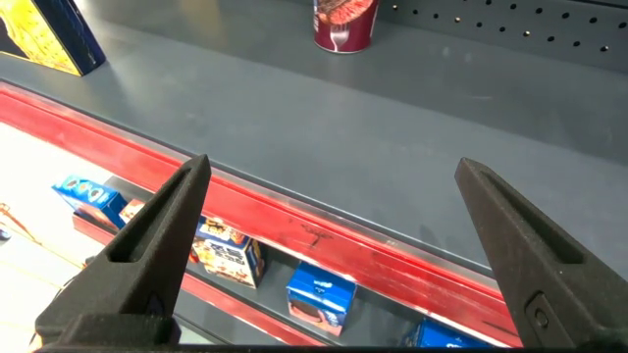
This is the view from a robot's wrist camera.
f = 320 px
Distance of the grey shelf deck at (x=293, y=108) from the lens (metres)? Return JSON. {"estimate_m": 0.322}
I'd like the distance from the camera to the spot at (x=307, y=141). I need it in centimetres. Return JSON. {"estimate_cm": 29.5}
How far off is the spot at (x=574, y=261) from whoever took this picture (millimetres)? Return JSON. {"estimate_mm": 81}
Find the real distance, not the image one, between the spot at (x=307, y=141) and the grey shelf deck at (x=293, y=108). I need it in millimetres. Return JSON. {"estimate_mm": 47}
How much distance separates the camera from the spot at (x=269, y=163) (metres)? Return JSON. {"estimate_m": 0.277}
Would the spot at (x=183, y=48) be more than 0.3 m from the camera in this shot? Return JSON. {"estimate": true}
